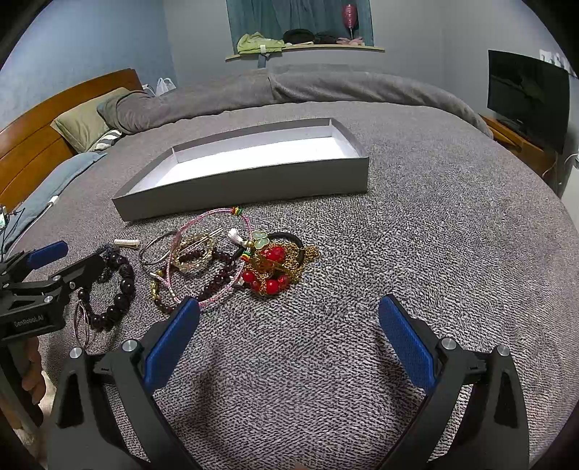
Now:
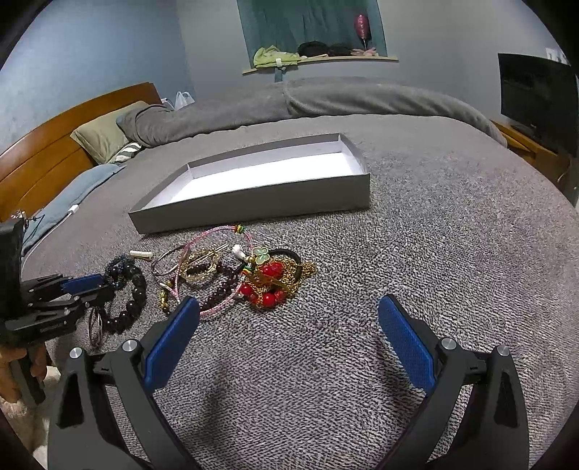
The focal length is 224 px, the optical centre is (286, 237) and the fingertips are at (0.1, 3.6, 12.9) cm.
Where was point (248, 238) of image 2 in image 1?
[246, 221]
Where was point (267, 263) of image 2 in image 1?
[267, 247]
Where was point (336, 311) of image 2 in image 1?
[343, 295]
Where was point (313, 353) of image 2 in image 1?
[324, 340]
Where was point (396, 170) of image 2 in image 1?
[388, 156]
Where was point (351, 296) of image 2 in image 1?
[358, 280]
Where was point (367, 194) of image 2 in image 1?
[366, 178]
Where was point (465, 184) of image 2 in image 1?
[458, 172]
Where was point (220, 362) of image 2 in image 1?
[223, 356]
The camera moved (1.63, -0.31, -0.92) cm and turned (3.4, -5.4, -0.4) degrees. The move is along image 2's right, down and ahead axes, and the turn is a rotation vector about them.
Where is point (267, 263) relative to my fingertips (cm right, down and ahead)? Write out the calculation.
Same point in image 1: (267, 247)
Lens distortion: small
With the camera's turn undone = (267, 247) rotated by (-3.4, 5.4, 0.4) degrees = (288, 260)
Shift in x = 288 − 267 = 21 px
Pixels from centre = 288 − 286 = 2 px
Depth = (focal length × move right − pixels from centre × move ahead) / shift = (224 × 1.63 − 2 × (-0.92)) / 21 = (365.12 − (-1.84)) / 21 = 366.96 / 21 = 17.5 cm
Right of the camera = (x − centre x) × depth / focal length = (267 − 286) × 17.5 / 224 = -1.5 cm
Down from the camera = (y − centre y) × depth / focal length = (263 − 237) × 17.5 / 224 = 2.0 cm
From the fingertips = (right, down, depth) − fingertips = (-1.5, 2.0, 17.5) − (0.1, 3.6, 12.9) = (-1.6, -1.6, 4.6) cm
Between the fingers? no
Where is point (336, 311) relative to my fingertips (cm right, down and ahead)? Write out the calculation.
Same point in image 1: (343, 295)
Lens distortion: small
With the camera's turn undone = (343, 295) rotated by (-3.4, 5.4, 0.4) degrees = (367, 312)
Shift in x = 367 − 336 = 31 px
Pixels from centre = 367 − 286 = 81 px
Depth = (focal length × move right − pixels from centre × move ahead) / shift = (224 × 1.63 − 81 × (-0.92)) / 31 = (365.12 − (-74.52)) / 31 = 439.64 / 31 = 14.2 cm
Right of the camera ≈ 3.3 cm
Down from the camera ≈ 5.0 cm
From the fingertips = (right, down, depth) − fingertips = (3.3, 5.0, 14.2) − (0.1, 3.6, 12.9) = (3.2, 1.4, 1.3) cm
Between the fingers? maybe
